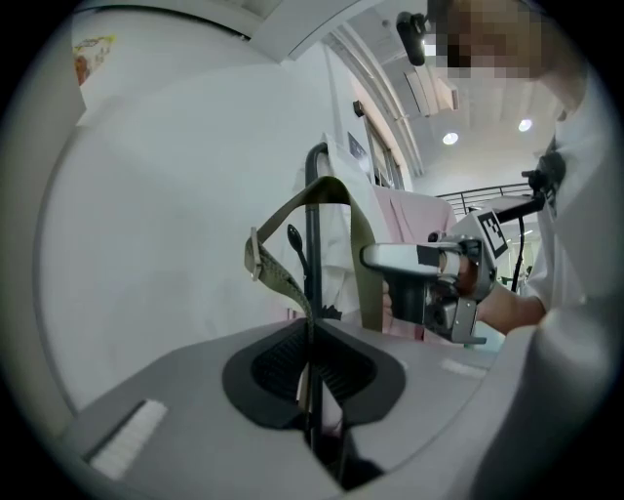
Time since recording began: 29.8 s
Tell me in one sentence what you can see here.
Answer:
A person holding a gripper device stands by a black metal rack with an olive-green strap and some white and pink fabric hanging near a white wall.
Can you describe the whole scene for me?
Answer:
A wide fisheye view shows a bright indoor room with a white wall on the left and round lights in the ceiling on the right. In the middle, an olive-green strap with a buckle hangs by a black metal rack, with white and pink fabric behind it. A person in a light top, whose face is pixelated, holds a gripper device on the right, and a grey and black gripper fills the bottom of the view.
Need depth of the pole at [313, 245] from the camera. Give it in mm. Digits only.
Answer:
229
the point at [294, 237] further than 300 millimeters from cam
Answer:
no
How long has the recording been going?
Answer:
29.8 seconds
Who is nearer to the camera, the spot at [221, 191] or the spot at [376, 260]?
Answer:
spot at [376, 260]
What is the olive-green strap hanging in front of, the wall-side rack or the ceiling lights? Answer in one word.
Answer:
Rack
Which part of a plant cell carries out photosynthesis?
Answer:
The chloroplast
